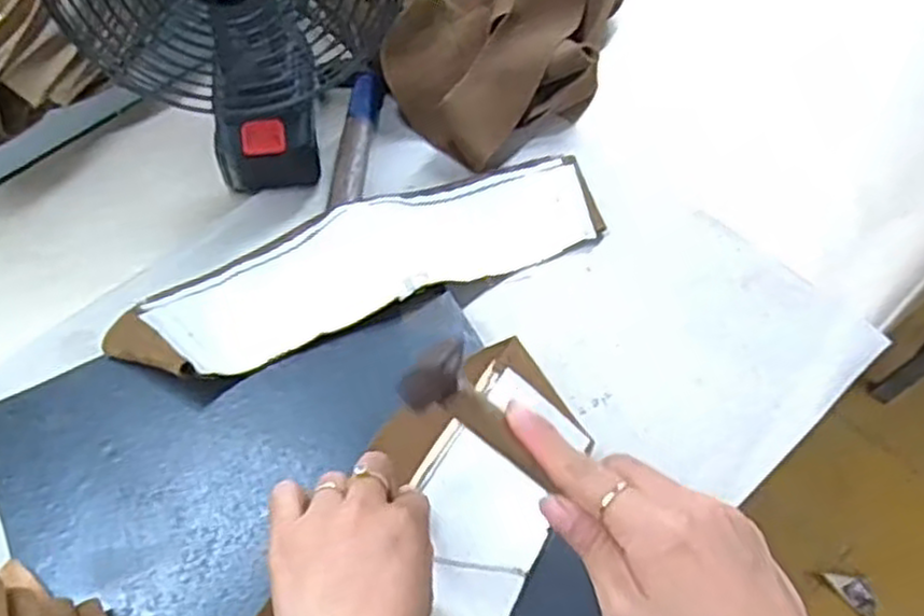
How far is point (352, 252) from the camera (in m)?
0.522
